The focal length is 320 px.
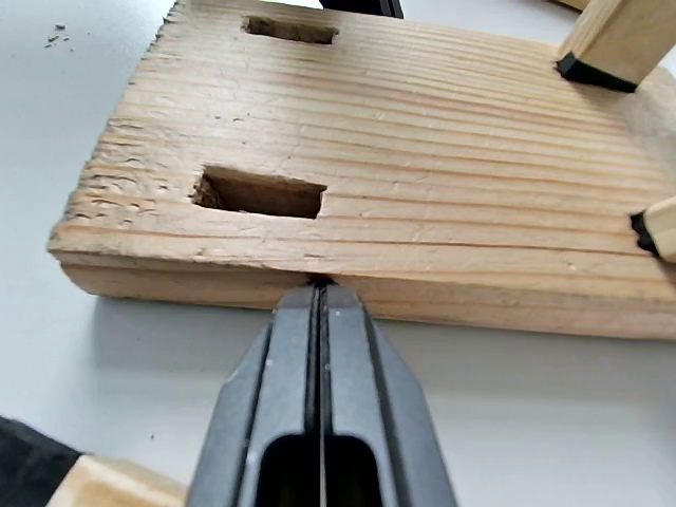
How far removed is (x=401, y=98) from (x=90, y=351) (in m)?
0.135

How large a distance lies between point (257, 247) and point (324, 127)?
0.053 m

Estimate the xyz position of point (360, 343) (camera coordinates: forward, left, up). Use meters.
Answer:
(0.071, -0.007, -0.016)

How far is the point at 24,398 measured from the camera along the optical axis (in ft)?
0.281

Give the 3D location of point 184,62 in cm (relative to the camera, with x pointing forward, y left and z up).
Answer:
(11.7, 5.2, 7.6)

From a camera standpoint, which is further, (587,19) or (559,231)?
(587,19)

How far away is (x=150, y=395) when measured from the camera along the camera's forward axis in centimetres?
9.1

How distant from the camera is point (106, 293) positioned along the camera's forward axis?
9.6cm

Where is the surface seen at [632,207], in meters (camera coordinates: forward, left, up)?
(0.108, -0.103, 0.022)

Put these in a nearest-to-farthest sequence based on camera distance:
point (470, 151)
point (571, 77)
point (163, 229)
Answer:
1. point (163, 229)
2. point (470, 151)
3. point (571, 77)

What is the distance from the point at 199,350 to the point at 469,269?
0.273 ft

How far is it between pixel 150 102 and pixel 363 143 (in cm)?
7.2

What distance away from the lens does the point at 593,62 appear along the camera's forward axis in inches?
5.32

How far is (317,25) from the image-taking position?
13.8 cm

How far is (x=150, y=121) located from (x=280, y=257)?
2.50 inches

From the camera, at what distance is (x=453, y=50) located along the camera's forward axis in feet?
0.467

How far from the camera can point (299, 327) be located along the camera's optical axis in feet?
0.252

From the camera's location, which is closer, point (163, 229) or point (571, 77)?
point (163, 229)

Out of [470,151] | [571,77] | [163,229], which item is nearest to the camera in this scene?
[163,229]

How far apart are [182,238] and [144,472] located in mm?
57

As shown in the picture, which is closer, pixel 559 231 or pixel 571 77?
pixel 559 231

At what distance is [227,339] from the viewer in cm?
10.2

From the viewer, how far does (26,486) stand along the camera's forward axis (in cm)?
6.9
